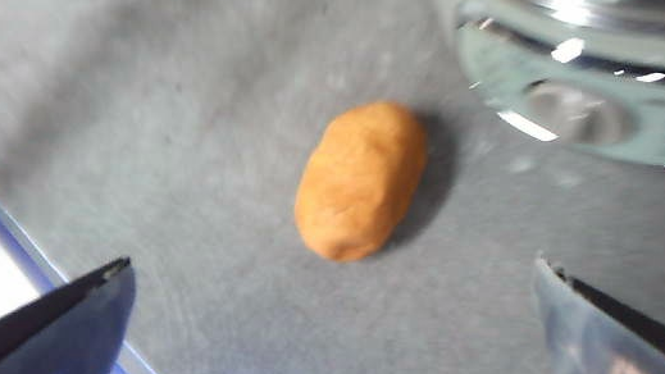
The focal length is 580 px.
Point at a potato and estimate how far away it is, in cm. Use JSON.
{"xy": [361, 178], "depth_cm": 28.8}
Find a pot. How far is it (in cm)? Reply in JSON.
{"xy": [592, 114], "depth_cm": 21.4}
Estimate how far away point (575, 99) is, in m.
0.212
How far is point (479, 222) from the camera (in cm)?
31.4
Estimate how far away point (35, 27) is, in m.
0.509
